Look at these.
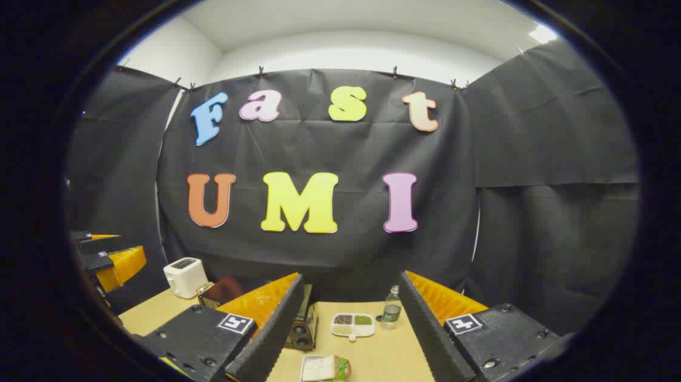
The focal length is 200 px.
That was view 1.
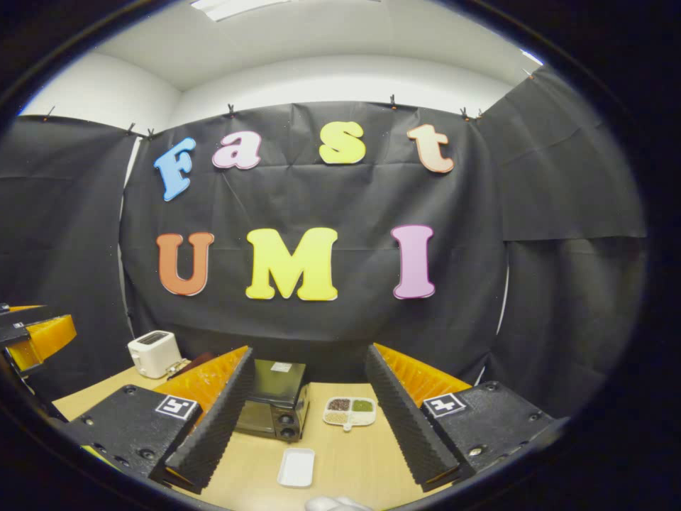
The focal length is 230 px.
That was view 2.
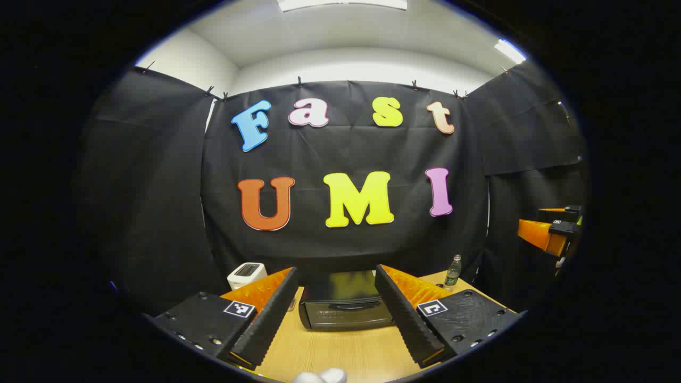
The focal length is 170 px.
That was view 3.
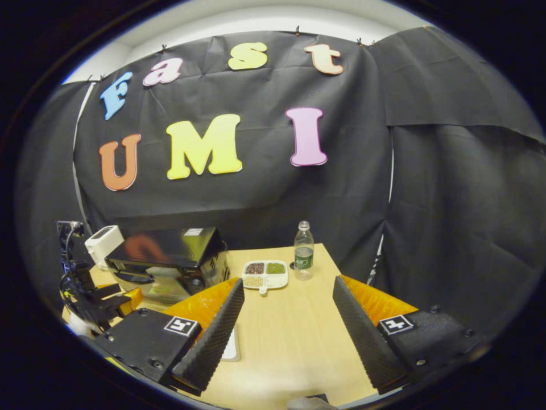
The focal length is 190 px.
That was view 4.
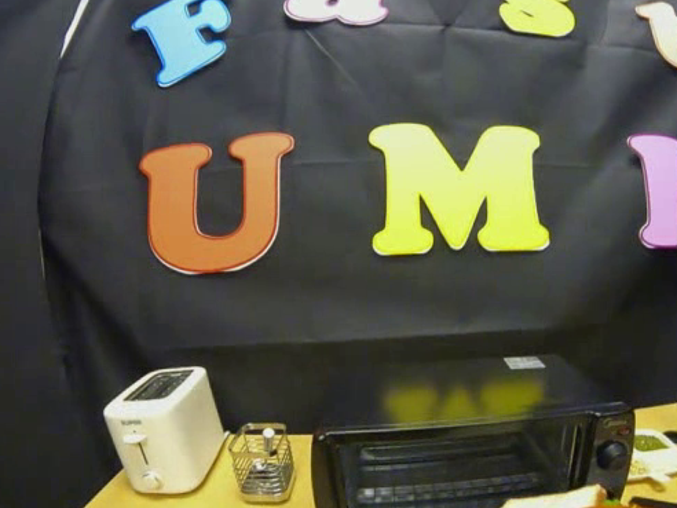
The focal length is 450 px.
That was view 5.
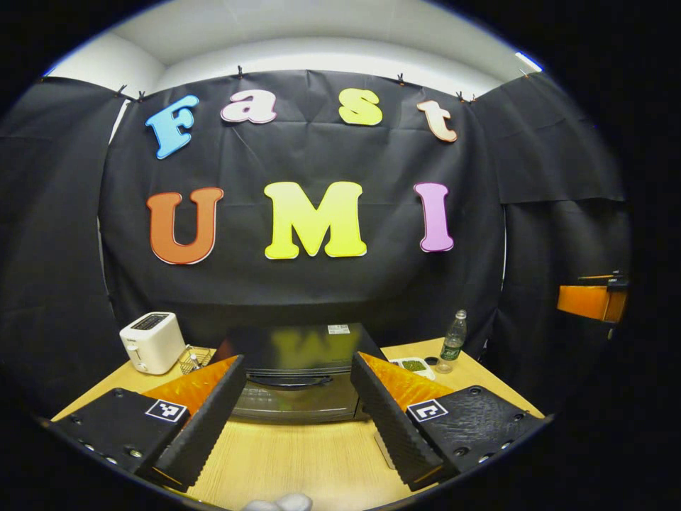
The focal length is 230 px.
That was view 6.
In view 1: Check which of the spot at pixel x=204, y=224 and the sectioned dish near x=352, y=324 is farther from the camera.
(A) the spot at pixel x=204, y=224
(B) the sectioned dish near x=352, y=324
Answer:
A
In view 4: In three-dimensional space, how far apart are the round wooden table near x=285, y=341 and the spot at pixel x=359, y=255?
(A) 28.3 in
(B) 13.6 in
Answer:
A
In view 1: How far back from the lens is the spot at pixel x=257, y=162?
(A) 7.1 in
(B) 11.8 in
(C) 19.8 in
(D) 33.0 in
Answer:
D
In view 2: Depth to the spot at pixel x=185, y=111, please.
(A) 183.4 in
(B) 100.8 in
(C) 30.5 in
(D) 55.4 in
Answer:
C
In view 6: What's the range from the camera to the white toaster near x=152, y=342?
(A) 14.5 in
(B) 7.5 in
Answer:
A
